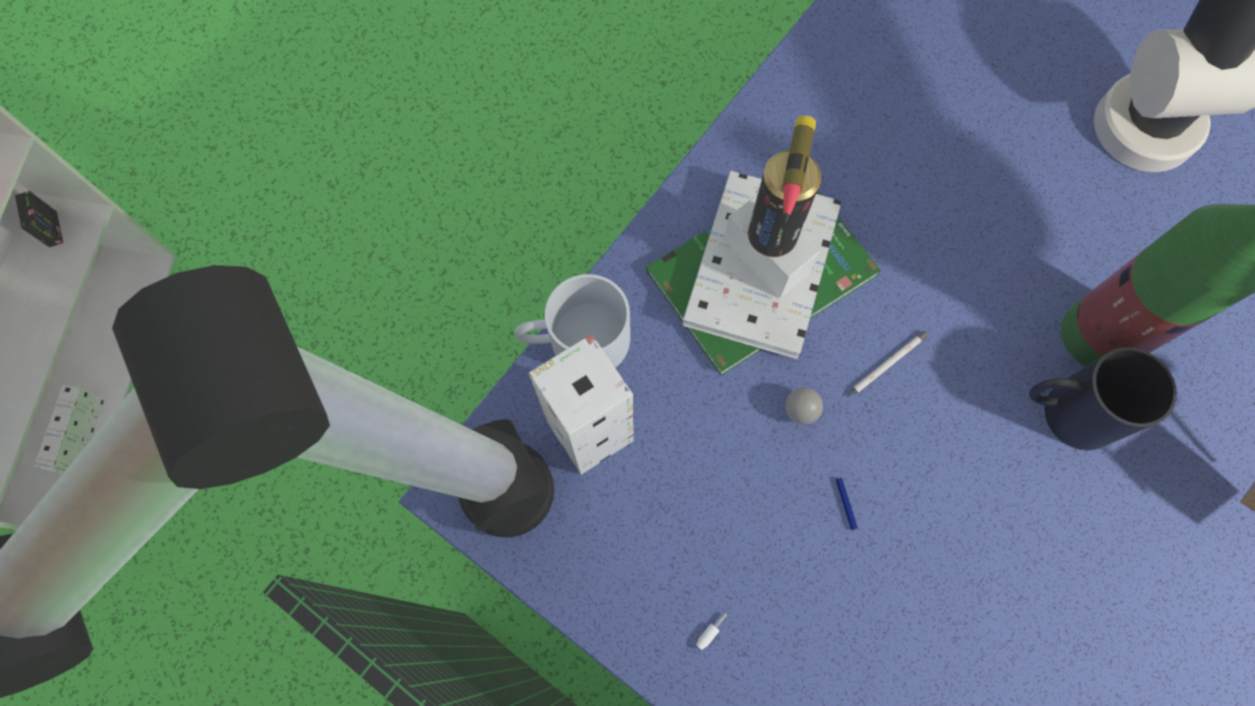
Say which is more distant from the camera: the spot at (679, 253) or the box near (585, 403). the spot at (679, 253)
Under 2m from the camera, the can near (771, 208)? (Y/N) Y
What is the depth value of the ball near (803, 406)? 0.962m
What's the depth of the spot at (584, 299) in this frame? 1.025m
how far away is the plug near (710, 633) from the camera in this shot 0.918m
Need depth of the spot at (266, 250) from the camera. 2.007m
Who's farther from the camera here, the spot at (37, 551) or the spot at (1161, 376)? the spot at (1161, 376)
Range to the spot at (433, 13)? 2.198m
